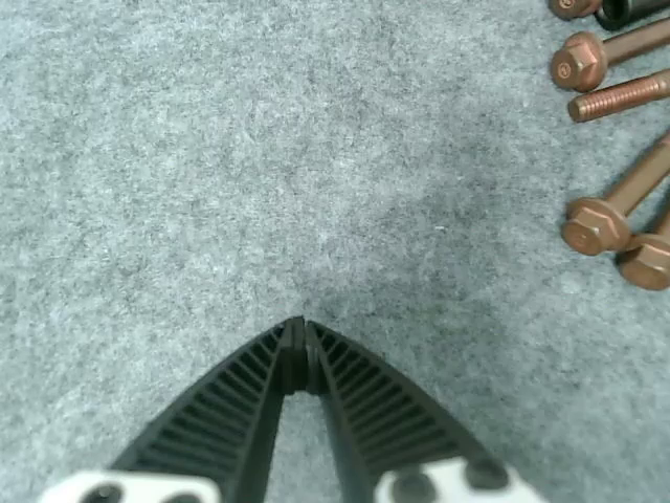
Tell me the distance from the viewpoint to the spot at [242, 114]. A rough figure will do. roughly 18 cm
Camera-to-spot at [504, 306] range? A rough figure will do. roughly 16 cm
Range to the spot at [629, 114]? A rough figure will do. roughly 17 cm
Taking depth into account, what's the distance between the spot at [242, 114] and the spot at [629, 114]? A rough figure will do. roughly 14 cm
